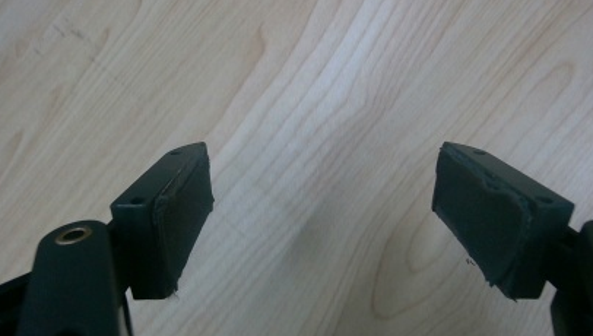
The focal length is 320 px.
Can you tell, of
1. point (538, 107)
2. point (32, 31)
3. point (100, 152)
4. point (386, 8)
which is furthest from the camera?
point (32, 31)

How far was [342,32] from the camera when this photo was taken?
0.155 m

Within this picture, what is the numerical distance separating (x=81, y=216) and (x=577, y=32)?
24.3 centimetres

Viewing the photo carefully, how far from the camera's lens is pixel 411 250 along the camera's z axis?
12.1 centimetres

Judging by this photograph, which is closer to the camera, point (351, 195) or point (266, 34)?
point (351, 195)

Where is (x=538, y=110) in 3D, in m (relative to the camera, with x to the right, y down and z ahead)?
(0.095, -0.023, 0.123)

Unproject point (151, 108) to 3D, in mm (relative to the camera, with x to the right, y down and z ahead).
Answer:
(-79, -32, 173)

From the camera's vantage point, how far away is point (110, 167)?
0.169 metres

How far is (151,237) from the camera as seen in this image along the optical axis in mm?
69

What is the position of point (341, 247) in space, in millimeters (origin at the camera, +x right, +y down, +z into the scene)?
(18, 32, 128)

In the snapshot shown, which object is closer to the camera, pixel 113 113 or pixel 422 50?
pixel 422 50

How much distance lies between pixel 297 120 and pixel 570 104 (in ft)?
0.358

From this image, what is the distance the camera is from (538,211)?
0.210 feet

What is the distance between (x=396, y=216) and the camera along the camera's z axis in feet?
0.411

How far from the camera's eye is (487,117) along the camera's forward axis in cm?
12.7

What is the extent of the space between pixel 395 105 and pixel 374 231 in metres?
0.055

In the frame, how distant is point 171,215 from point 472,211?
0.252 feet

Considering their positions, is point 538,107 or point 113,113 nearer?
point 538,107

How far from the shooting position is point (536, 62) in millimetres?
128

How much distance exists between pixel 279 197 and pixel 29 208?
14.5cm

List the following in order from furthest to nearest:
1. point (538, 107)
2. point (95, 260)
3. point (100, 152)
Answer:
point (100, 152)
point (538, 107)
point (95, 260)

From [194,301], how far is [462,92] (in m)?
0.145

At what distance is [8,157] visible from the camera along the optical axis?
7.53 inches
